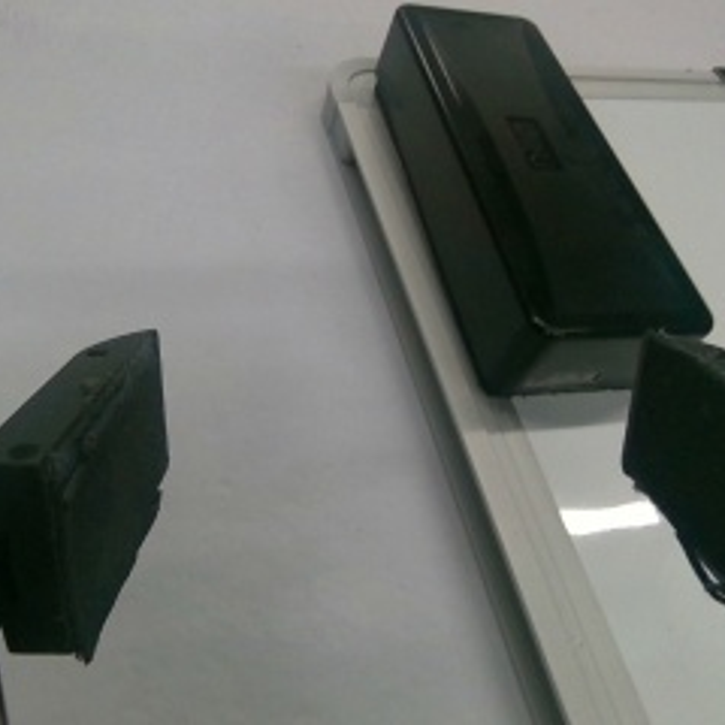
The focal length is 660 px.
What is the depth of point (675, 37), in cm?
30.8
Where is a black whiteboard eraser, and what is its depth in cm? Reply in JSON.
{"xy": [563, 273], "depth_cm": 14.7}
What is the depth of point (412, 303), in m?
0.170
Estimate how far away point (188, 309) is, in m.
0.170
